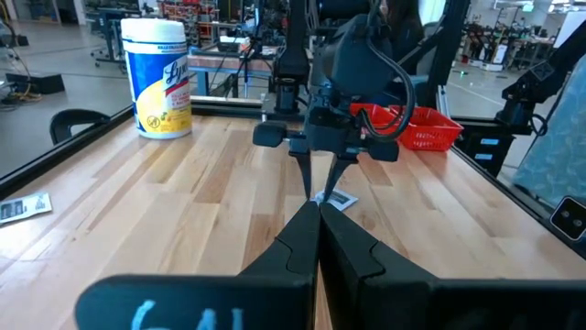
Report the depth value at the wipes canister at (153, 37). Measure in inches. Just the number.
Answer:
19.7
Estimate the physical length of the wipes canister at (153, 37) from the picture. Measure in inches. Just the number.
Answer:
8.2
